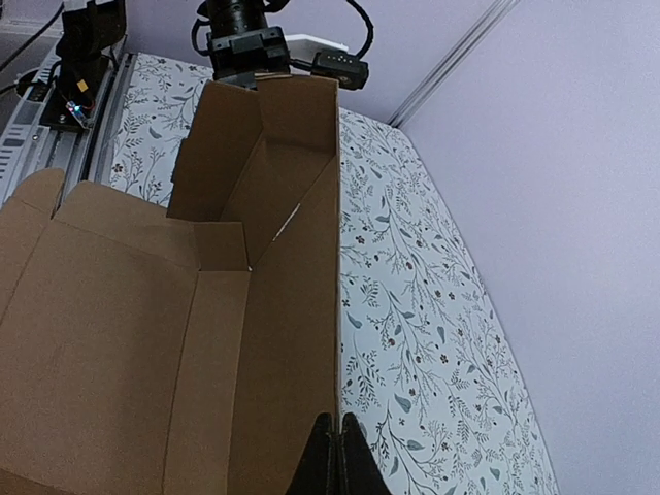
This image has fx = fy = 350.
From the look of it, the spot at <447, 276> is 65.3cm from the camera.
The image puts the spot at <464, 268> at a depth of 70.6cm.
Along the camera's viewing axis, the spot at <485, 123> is 73.5cm out.
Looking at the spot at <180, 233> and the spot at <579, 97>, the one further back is the spot at <579, 97>.
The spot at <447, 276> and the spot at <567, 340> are 27.7cm apart.
